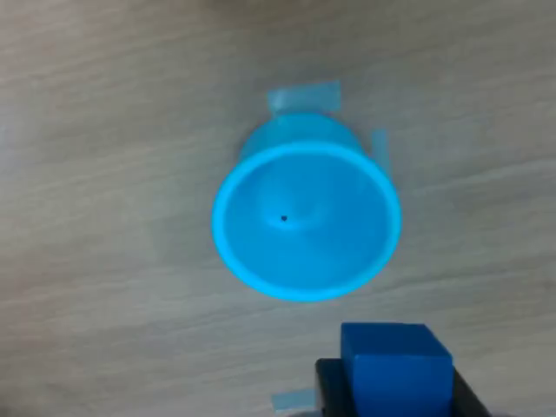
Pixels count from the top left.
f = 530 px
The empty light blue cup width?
~97 millimeters
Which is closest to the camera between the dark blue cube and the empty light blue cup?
the dark blue cube
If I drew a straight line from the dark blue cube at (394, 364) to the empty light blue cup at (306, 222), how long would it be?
~223 millimeters
